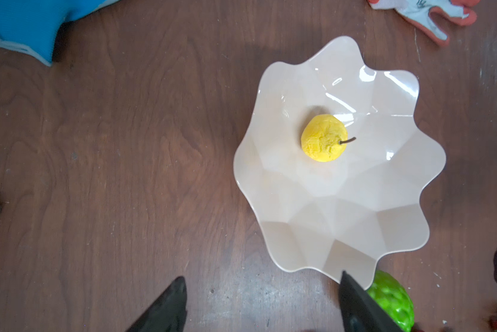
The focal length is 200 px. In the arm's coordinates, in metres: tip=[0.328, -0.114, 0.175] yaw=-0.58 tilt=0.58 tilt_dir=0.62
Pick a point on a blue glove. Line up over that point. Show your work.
Blue glove: pixel (63, 1)
Going straight down, the gripper lands at: (233, 221)
Offset right in the image ≈ -0.172 m
Offset up in the image ≈ 0.216 m
Image right, in the arm's axes = (cos(yaw), sin(yaw)) = (cos(-0.58), sin(-0.58)) = (0.836, -0.548)
Image up, in the arm's axes = (-sin(yaw), cos(yaw)) = (0.548, 0.836)
Move = offset right × image right + offset up × image up = -0.172 × (0.836, -0.548) + 0.216 × (0.548, 0.836) = (-0.025, 0.275) m
New position = tip + move = (0.328, -0.114) + (-0.025, 0.275) = (0.303, 0.161) m
Distance to move = √((-0.025)² + 0.275²) = 0.276 m
Lined up already (within 0.02 m)? 0.276 ≥ 0.02, so no
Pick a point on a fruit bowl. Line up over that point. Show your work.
Fruit bowl: pixel (339, 213)
Going straight down, the gripper lands at: (233, 221)
Offset right in the image ≈ 0.140 m
Offset up in the image ≈ 0.005 m
Image right, in the arm's axes = (cos(yaw), sin(yaw)) = (cos(-0.58), sin(-0.58)) = (0.836, -0.548)
Image up, in the arm's axes = (-sin(yaw), cos(yaw)) = (0.548, 0.836)
Move = offset right × image right + offset up × image up = 0.140 × (0.836, -0.548) + 0.005 × (0.548, 0.836) = (0.120, -0.073) m
New position = tip + move = (0.328, -0.114) + (0.120, -0.073) = (0.448, -0.187) m
Distance to move = √(0.120² + (-0.073)²) = 0.140 m
Lined up already (within 0.02 m)? 0.140 ≥ 0.02, so no
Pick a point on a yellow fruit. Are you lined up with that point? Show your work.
Yellow fruit: pixel (325, 131)
Going straight down, the gripper lands at: (233, 221)
Offset right in the image ≈ 0.102 m
Offset up in the image ≈ 0.099 m
Image right, in the arm's axes = (cos(yaw), sin(yaw)) = (cos(-0.58), sin(-0.58)) = (0.836, -0.548)
Image up, in the arm's axes = (-sin(yaw), cos(yaw)) = (0.548, 0.836)
Move = offset right × image right + offset up × image up = 0.102 × (0.836, -0.548) + 0.099 × (0.548, 0.836) = (0.140, 0.027) m
New position = tip + move = (0.328, -0.114) + (0.140, 0.027) = (0.468, -0.087) m
Distance to move = √(0.140² + 0.027²) = 0.143 m
Lined up (within 0.02 m)? 0.143 ≥ 0.02, so no
